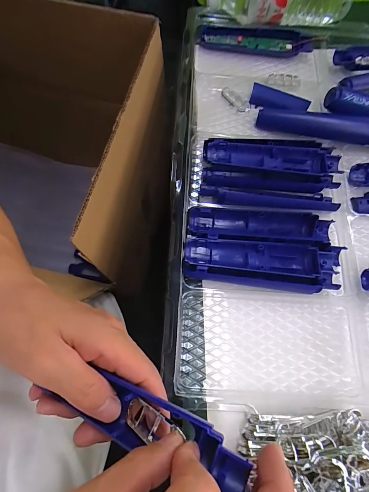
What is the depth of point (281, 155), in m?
0.347
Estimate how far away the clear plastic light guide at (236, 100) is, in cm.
41.8
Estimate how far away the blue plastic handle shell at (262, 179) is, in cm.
35.7
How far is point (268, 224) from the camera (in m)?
0.325
